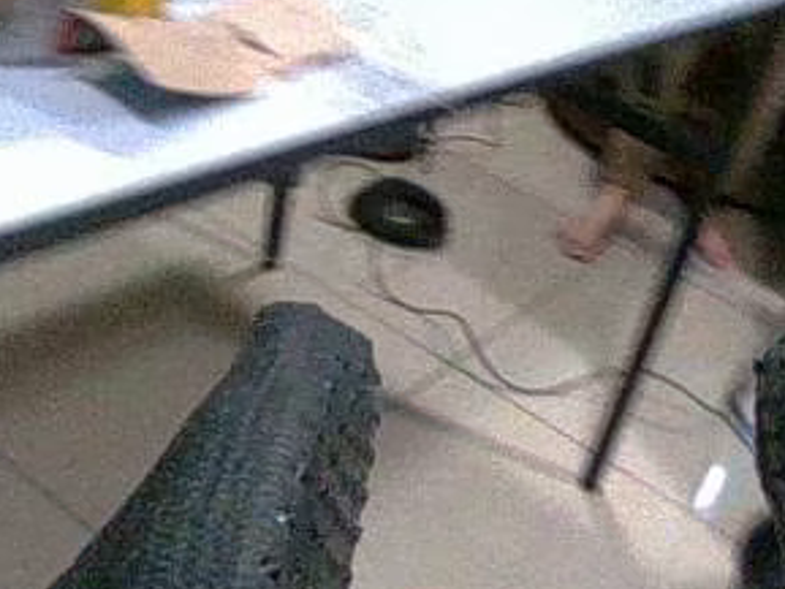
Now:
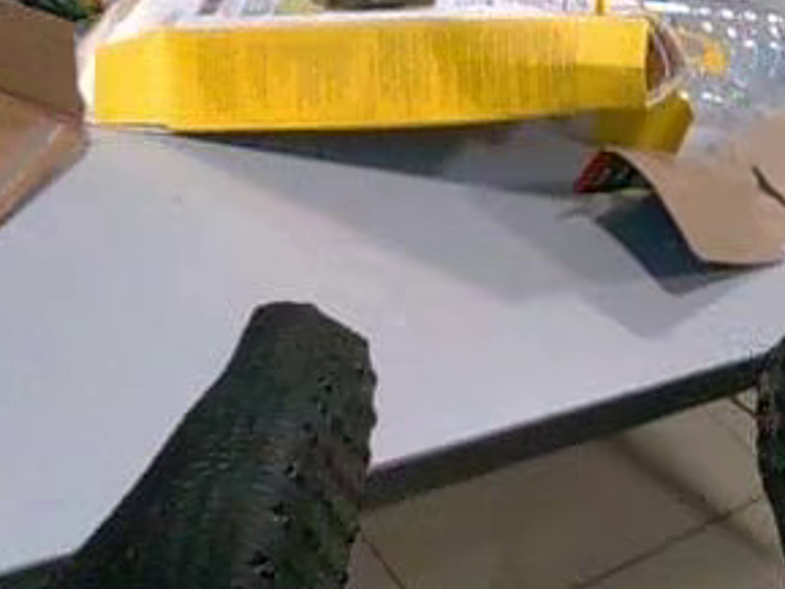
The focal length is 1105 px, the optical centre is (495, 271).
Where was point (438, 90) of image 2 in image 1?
out of view
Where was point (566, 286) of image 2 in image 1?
[51, 131]
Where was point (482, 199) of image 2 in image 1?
out of view
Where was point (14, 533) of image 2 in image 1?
out of view
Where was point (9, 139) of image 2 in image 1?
out of view
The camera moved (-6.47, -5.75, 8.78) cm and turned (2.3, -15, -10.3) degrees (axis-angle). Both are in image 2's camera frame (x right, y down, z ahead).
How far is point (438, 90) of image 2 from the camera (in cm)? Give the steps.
Match in image 1: out of view, so can't triangulate
Estimated depth ~ 33.9 cm
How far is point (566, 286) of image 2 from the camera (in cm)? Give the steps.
Match in image 1: (51, 131)
Lens distortion: small
Without the rotation = (51, 131) rotated by (-2.3, 15, 10.3) degrees = (387, 136)
Disparity in x = 387 - 566 = -179 px
Pixels from centre = 387 - 495 = -108 px
Depth = (focal length * move right - pixels from centre * move ahead) / disparity = (1105 * (-6.47) - (-108) * 8.78) / (-179) = (-7149.35 - (-948.24)) / (-179) = -6201.11 / (-179) = 34.6 cm
